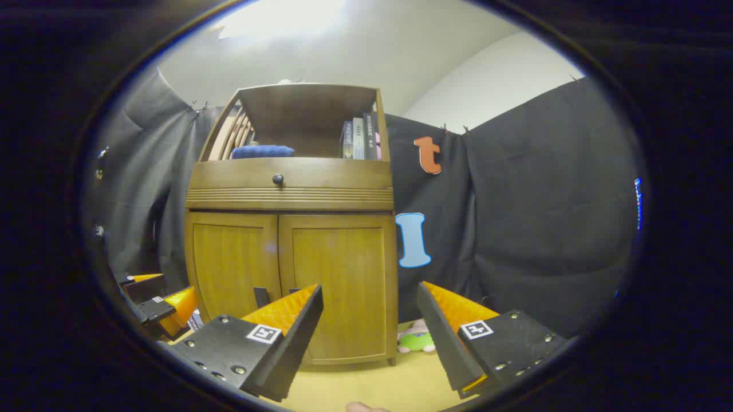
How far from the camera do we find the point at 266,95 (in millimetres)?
547

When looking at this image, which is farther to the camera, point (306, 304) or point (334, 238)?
point (334, 238)

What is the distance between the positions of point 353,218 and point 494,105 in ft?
5.074

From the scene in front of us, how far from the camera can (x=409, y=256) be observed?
850 millimetres

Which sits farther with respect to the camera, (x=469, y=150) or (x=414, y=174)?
(x=469, y=150)

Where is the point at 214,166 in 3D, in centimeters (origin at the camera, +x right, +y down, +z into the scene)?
(-39.2, -12.7, 33.6)

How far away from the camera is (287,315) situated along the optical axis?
0.093m

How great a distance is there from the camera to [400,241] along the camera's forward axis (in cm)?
85.5

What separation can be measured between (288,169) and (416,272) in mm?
773

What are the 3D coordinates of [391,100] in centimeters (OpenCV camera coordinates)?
(33.4, -173.7, 211.0)

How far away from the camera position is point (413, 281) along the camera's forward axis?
831 millimetres

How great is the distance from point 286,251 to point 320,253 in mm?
76

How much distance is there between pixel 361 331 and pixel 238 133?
36.70 inches

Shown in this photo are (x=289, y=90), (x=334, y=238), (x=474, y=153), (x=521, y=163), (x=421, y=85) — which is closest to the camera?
(x=334, y=238)

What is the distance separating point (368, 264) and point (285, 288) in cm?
19.9

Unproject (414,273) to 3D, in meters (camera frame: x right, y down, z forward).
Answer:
(0.236, 0.356, 0.840)

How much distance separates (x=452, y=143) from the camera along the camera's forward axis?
114.1cm

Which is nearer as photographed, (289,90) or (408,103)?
(289,90)

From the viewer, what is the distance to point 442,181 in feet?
3.353

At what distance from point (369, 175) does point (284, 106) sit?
602 mm

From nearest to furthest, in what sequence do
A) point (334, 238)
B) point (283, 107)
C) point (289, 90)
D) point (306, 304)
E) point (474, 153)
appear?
point (306, 304) → point (334, 238) → point (289, 90) → point (283, 107) → point (474, 153)

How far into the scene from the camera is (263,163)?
383mm

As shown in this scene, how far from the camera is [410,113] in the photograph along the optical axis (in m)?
2.184
